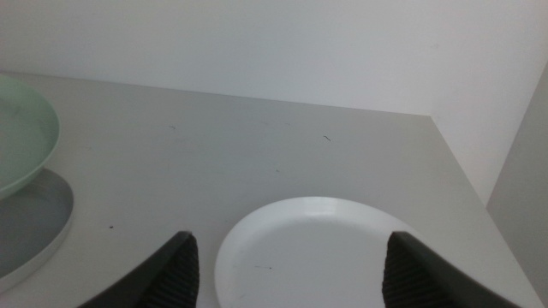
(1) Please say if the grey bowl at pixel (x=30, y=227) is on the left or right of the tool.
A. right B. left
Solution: B.
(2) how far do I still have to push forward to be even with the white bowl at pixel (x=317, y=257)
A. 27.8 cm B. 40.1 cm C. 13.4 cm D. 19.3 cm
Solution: D.
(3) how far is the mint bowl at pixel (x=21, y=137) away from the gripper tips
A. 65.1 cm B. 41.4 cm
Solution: B.
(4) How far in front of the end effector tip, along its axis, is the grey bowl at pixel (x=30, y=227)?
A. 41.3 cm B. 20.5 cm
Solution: B.
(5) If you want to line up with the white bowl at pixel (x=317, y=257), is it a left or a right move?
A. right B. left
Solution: A.
